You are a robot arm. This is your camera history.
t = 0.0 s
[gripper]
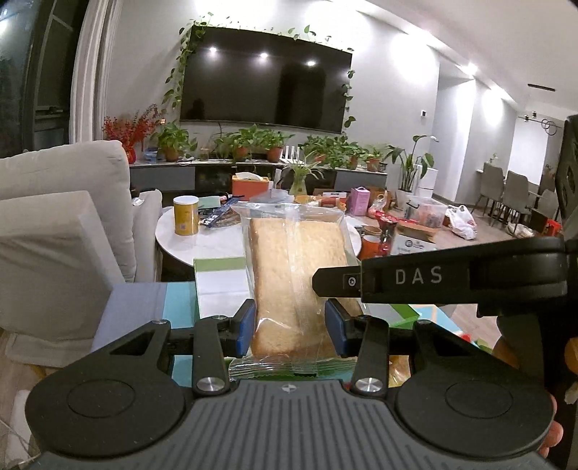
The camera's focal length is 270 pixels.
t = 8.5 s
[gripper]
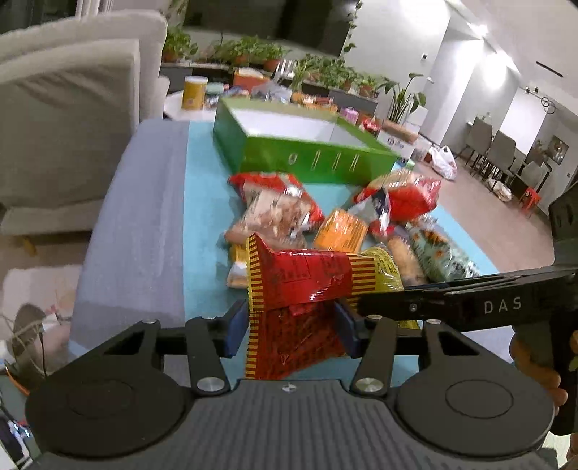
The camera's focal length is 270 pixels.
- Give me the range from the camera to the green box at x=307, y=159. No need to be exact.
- Roughly 0.4 m from the viewpoint.
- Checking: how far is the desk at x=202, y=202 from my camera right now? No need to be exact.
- The camera is 0.3 m from the desk at x=202, y=202.
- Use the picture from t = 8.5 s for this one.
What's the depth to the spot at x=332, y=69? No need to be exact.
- 2.3 m.
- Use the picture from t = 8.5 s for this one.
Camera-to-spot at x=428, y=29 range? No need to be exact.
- 2.3 m from the camera.
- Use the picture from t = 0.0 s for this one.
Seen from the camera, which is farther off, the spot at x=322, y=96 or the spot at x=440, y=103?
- The spot at x=440, y=103 is the farther one.
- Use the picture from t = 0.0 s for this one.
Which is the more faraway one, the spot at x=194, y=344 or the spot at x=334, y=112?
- The spot at x=334, y=112 is the farther one.
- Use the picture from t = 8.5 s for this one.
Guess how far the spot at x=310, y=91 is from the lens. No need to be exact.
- Looks like 2.4 m.
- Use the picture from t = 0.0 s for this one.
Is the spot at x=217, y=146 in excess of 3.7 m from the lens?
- no
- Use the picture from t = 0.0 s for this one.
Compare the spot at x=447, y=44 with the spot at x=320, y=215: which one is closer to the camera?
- That's the spot at x=320, y=215.
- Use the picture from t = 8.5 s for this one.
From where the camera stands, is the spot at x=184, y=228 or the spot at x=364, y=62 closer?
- The spot at x=184, y=228 is nearer the lens.
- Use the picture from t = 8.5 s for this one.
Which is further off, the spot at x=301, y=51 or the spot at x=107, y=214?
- The spot at x=301, y=51 is farther.
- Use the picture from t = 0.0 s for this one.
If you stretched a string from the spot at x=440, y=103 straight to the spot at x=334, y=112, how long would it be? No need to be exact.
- That's roughly 2.0 m.
